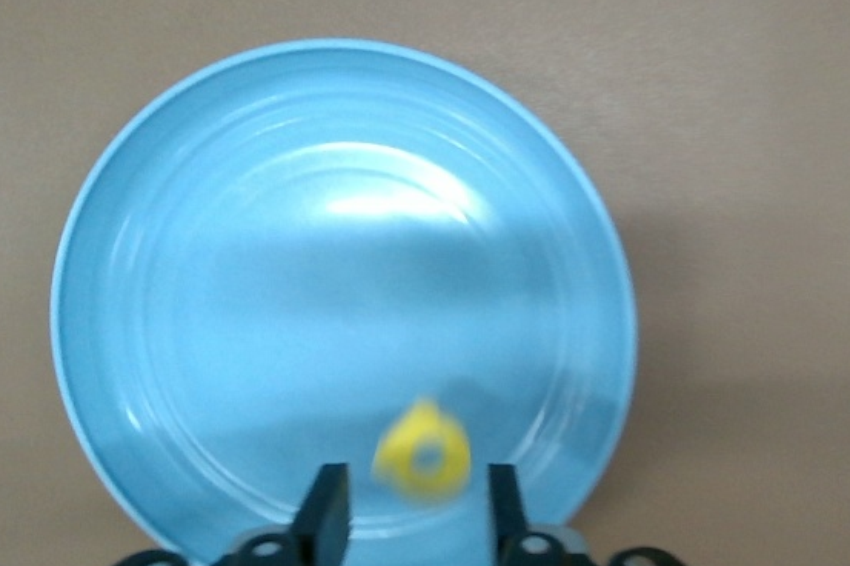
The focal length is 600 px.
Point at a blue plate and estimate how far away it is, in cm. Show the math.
Location: (235, 282)
Edge pixels: (67, 224), (624, 420)
Size in the image = sqrt((624 - 67)**2 + (420 - 224)**2) = 590 px
Actual size ~ 19.8 cm
Depth = focal length * actual size / size in the image = 600 * 19.8 / 590 = 20.1 cm
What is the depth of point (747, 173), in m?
0.21
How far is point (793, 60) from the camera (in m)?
0.21
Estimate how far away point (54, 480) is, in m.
0.24
